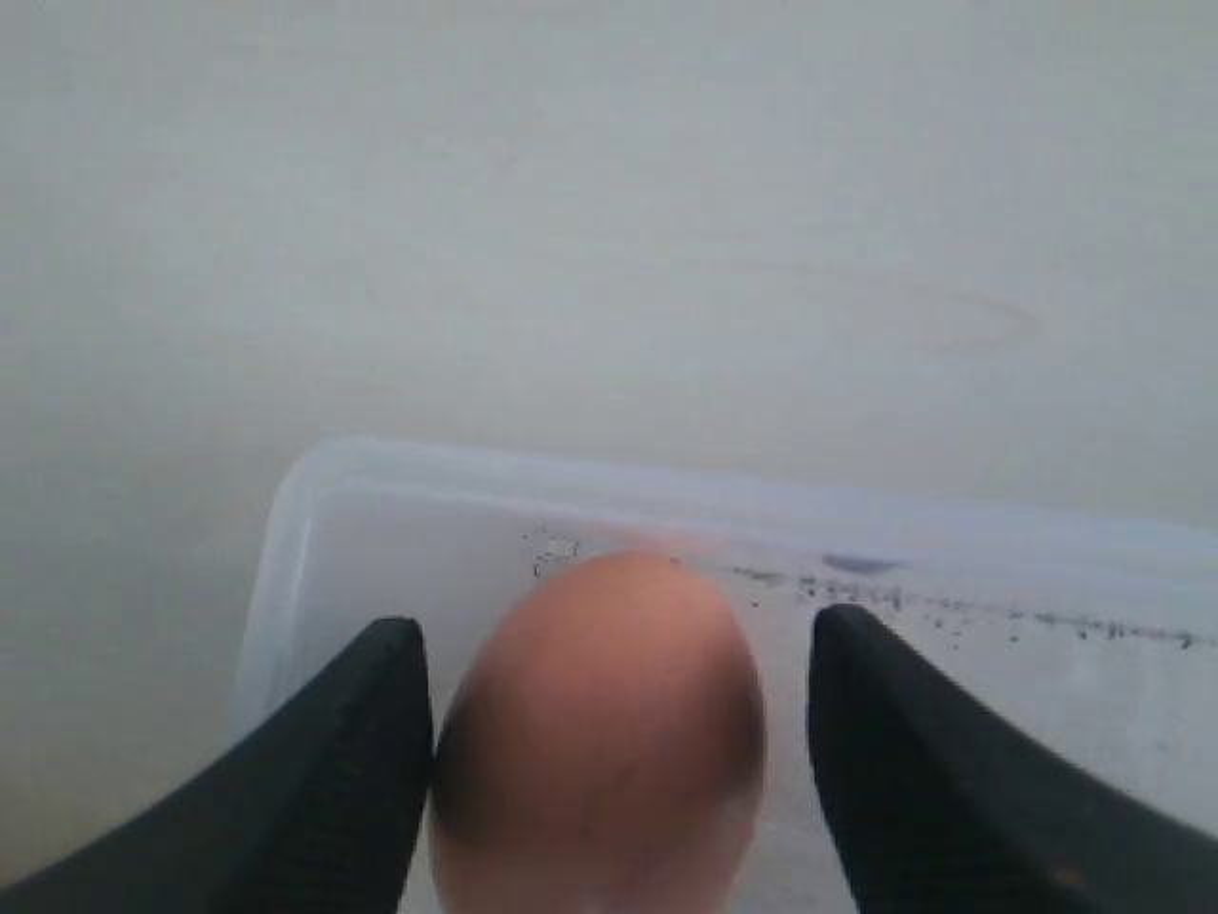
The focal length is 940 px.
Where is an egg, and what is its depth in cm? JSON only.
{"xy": [600, 732], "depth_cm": 10.2}
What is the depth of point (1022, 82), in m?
0.157
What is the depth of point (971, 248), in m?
0.154
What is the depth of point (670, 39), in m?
0.180
